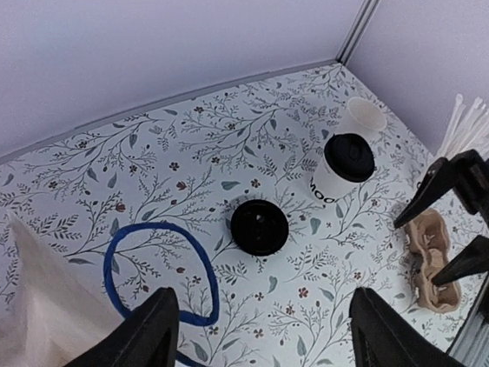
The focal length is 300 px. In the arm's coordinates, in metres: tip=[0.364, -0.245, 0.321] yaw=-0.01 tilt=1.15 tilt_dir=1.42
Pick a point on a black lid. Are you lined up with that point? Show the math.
Black lid: at (258, 223)
Going straight down, the gripper lands at: (195, 341)
Gap right in the image ≈ 0.081 m
Gap up in the image ≈ 0.185 m
Image right, in the arm's axes = (cos(yaw), sin(yaw)) = (cos(-0.01), sin(-0.01)) = (1.000, -0.010)
Image up, in the arm's axes = (-sin(yaw), cos(yaw)) = (0.010, 1.000)
Move = gap right * image right + gap up * image up = 0.081 * (1.000, -0.010) + 0.185 * (0.010, 1.000) = (0.083, 0.184) m
Target = tip + move = (0.364, -0.245) + (0.083, 0.184) = (0.447, -0.061) m
Distance to move = sqrt(0.083^2 + 0.184^2) = 0.202 m
Lined up (within 0.02 m)? 0.202 >= 0.02, so no
